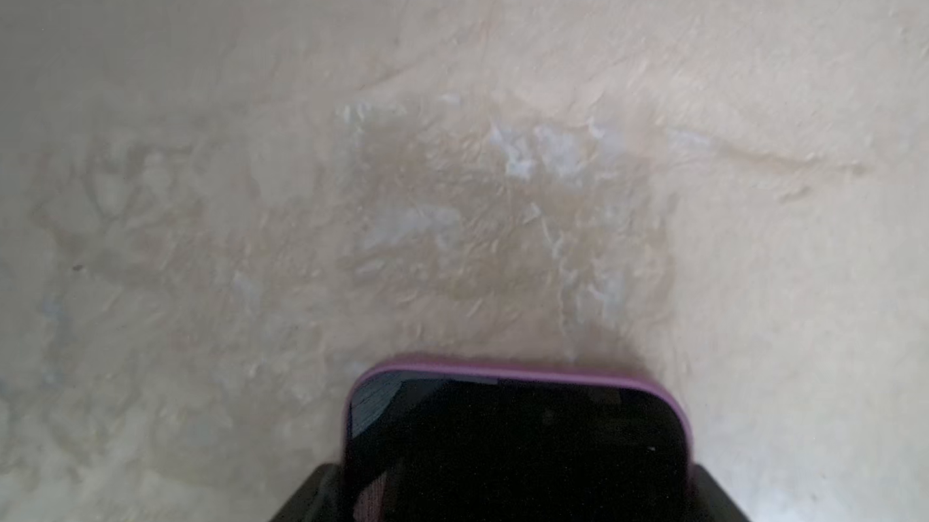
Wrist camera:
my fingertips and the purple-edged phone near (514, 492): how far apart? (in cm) 0.6 cm
